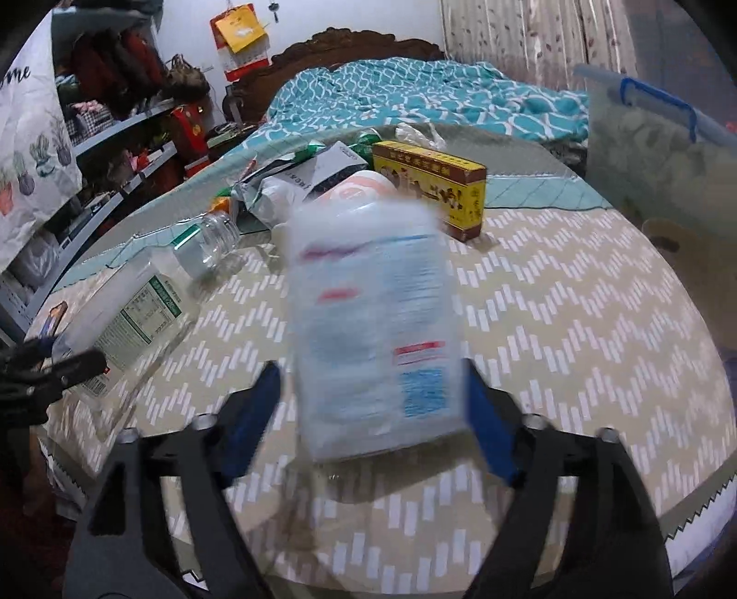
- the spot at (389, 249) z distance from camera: 0.102 m
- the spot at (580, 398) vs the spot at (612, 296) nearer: the spot at (580, 398)
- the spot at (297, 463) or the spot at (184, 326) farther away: the spot at (184, 326)
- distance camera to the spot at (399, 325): 0.098 m
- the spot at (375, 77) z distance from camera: 1.529 m
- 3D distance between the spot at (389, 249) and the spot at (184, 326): 0.189 m
